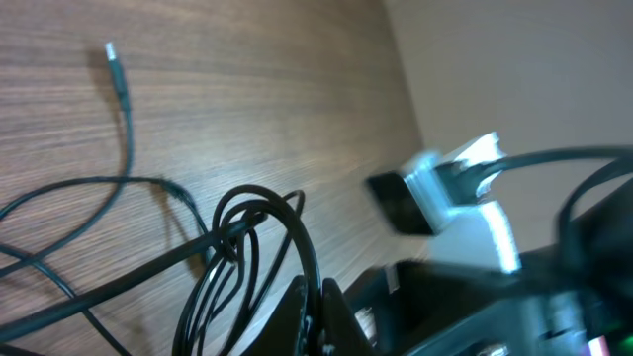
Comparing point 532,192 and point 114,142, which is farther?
point 532,192

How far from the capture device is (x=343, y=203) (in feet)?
1.540

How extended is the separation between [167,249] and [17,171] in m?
0.105

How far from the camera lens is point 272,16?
1.361 feet

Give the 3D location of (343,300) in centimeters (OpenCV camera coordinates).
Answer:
(0.6, 2.9, 7.6)

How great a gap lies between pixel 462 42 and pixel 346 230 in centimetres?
56.3

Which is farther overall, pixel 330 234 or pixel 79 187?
pixel 330 234

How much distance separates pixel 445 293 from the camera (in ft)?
0.515

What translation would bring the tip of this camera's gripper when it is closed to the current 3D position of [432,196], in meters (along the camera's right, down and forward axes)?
(0.061, -0.025, 0.071)

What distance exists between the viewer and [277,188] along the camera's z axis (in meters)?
0.362

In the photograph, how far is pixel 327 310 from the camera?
0.071m

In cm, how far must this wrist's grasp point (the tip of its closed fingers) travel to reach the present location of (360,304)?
9.5

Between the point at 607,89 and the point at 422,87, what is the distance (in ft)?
1.174

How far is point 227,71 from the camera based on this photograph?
335mm

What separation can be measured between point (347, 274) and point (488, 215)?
311mm

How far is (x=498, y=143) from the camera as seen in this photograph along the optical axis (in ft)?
2.414

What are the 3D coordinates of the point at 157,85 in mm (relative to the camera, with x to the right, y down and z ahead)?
(-133, -78, 268)

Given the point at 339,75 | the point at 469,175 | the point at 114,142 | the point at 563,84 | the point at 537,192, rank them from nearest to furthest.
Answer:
the point at 469,175 → the point at 114,142 → the point at 339,75 → the point at 563,84 → the point at 537,192

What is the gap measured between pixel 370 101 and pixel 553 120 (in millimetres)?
404

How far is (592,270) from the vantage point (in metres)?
0.148

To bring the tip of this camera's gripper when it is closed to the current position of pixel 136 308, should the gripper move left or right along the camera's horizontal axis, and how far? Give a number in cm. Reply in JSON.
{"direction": "left", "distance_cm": 12.5}

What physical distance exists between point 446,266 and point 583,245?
0.063 metres

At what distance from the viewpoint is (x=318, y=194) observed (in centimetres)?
42.5

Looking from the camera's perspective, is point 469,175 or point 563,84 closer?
point 469,175

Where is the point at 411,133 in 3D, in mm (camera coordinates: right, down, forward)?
(232, -109, 781)

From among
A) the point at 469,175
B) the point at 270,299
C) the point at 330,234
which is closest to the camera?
the point at 469,175

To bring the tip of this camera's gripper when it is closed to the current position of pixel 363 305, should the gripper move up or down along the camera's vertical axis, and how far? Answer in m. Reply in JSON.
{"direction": "down", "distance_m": 0.037}
